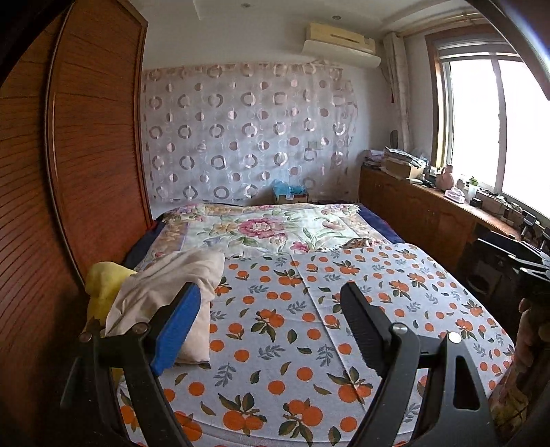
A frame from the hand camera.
How far is the surface at column 102, row 142 from me, looking through this camera, in m?
Around 0.617 m.
Camera-to-surface at column 420, row 282 range, in m?
Around 0.363 m.
Distance of the surface at column 141, row 172 from the lens, in m?
Around 1.012 m.
Is the distance from the camera to the surface at column 208, row 98 greater than the distance to the surface at column 126, row 255?
Yes.
Please tell me the depth of the surface at column 218, row 69 as seen from the camera. Give it in m.
Around 1.509 m.
depth of the surface at column 244, row 197
Give it in m.
Around 2.080 m.
I'm wondering how far the surface at column 126, row 255 is from the surface at column 208, row 98. Give it in m.
Around 1.551 m.
